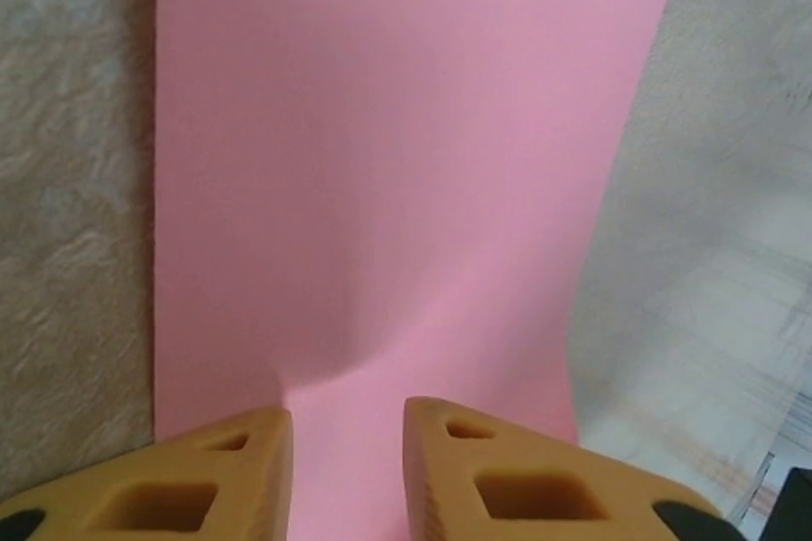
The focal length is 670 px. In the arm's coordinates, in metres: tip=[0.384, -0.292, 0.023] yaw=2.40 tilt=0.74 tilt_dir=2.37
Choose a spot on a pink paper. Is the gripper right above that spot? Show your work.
Pink paper: at (406, 31)
Going straight down, the gripper lands at: (318, 409)
Error right in the picture ~ 0.013 m
Error up in the picture ~ 0.054 m
Picture right, in the arm's axes = (cos(yaw), sin(yaw)) = (cos(2.40), sin(2.40)) = (-0.737, 0.675)
Picture up, in the arm's axes = (-sin(yaw), cos(yaw)) = (-0.675, -0.737)
Move = error right * picture right + error up * picture up = 0.013 * (-0.737, 0.675) + 0.054 * (-0.675, -0.737) = (-0.046, -0.031) m
Target = tip + move = (0.384, -0.292) + (-0.046, -0.031) = (0.338, -0.323) m
Length of the move = sqrt((-0.046)**2 + (-0.031)**2) = 0.055 m
Lined up (within 0.02 m)? 0.055 >= 0.02, so no
